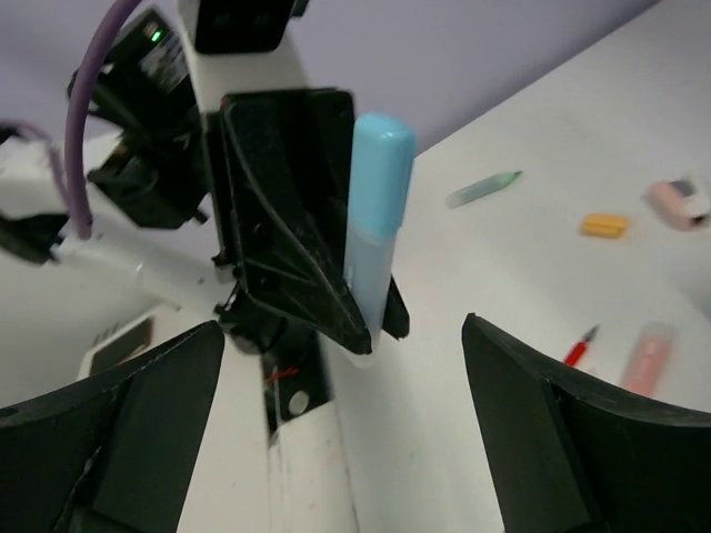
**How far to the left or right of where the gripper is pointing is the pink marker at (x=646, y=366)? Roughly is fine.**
0.25 m to the right

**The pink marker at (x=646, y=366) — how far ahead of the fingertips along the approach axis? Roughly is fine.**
roughly 0.09 m

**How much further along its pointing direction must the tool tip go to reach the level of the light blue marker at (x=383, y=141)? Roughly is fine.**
roughly 0.04 m

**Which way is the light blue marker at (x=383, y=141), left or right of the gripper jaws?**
right

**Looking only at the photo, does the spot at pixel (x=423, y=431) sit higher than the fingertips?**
no

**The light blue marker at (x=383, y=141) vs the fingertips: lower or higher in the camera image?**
higher

